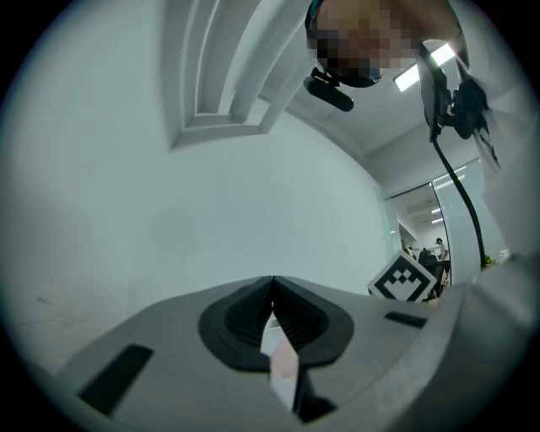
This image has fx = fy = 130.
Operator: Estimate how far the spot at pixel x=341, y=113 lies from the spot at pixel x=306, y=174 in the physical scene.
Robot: Roughly 189.3 centimetres
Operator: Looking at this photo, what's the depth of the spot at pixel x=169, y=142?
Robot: Roughly 48.0 centimetres
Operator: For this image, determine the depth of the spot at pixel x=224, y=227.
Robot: Roughly 54.7 centimetres
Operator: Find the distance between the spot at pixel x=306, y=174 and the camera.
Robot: Roughly 90.3 centimetres
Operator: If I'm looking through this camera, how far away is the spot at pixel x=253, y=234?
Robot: Roughly 59.8 centimetres
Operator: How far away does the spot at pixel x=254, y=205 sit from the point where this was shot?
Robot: Roughly 64.2 centimetres
